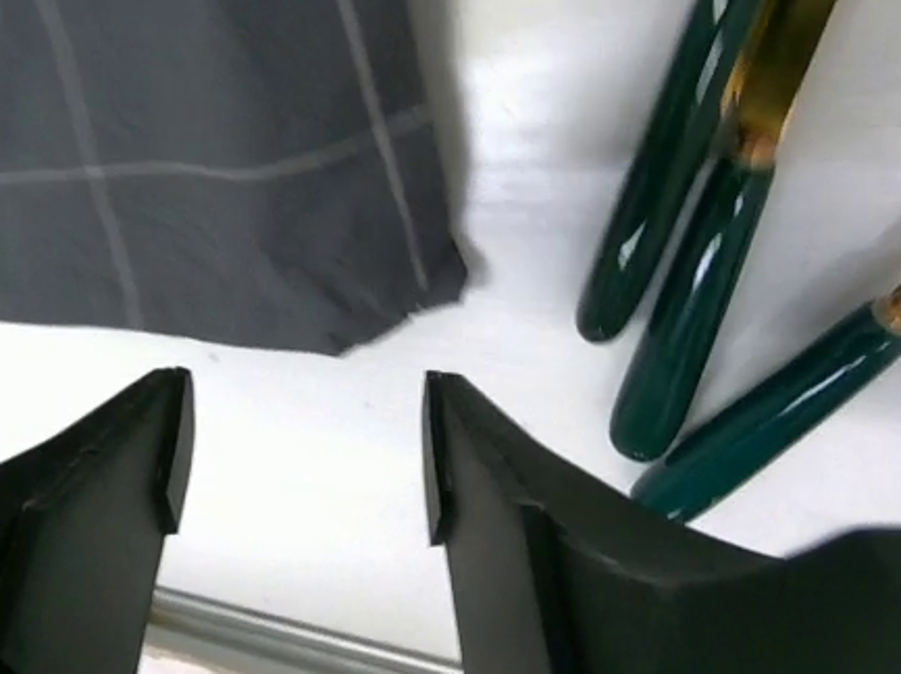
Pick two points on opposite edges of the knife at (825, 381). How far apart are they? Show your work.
Real size ≈ 1.3 cm
Edges: (802, 351), (842, 404)
Apparent size = √((842 − 802)² + (404 − 351)²) = 66 px
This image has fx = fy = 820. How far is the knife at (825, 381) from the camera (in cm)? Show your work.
Depth = focal length × real size / apparent size = 820 × 1.3 / 66 = 16.2 cm
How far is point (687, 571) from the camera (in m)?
0.062
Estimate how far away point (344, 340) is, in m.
0.210
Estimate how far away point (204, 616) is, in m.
0.368
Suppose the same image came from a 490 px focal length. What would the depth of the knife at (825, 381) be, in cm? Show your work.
Depth = focal length × real size / apparent size = 490 × 1.3 / 66 = 9.7 cm
